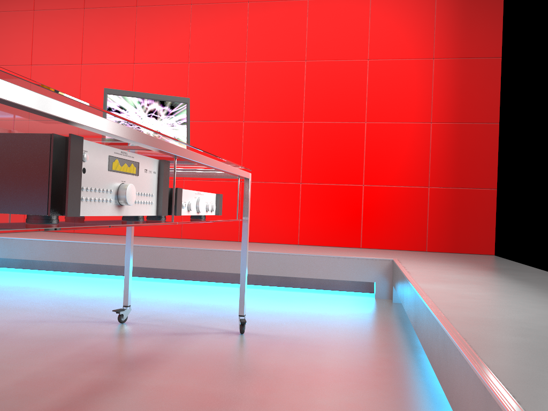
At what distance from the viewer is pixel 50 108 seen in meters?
0.71

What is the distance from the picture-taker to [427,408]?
50.8 inches

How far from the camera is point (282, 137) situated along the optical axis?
3.89m

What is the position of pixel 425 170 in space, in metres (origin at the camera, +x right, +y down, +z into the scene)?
(1.18, -0.27, 3.68)

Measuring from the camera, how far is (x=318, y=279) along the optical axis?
322 cm

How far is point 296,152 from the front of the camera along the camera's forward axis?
3.86 metres

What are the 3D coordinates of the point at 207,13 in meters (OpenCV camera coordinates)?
(-0.56, -1.62, 4.02)

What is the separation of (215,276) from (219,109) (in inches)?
57.4

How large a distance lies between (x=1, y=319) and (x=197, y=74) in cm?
259

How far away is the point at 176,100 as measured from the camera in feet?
6.41

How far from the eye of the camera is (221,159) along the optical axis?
1.59m

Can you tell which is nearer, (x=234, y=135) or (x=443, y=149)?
(x=443, y=149)

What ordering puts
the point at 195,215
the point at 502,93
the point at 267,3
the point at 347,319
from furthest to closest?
the point at 267,3
the point at 502,93
the point at 347,319
the point at 195,215

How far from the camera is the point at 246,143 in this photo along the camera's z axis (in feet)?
12.9

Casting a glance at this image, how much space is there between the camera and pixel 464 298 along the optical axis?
160 cm

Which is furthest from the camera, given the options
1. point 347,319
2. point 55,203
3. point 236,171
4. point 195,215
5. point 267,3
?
point 267,3

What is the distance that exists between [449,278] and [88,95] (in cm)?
345

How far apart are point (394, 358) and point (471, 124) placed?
8.11ft

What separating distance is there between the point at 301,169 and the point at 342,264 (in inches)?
43.7

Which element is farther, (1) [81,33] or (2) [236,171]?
(1) [81,33]

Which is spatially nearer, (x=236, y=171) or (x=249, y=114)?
(x=236, y=171)

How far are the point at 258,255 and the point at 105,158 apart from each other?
220cm

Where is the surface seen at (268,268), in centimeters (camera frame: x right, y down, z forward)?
(-3, 41, 307)
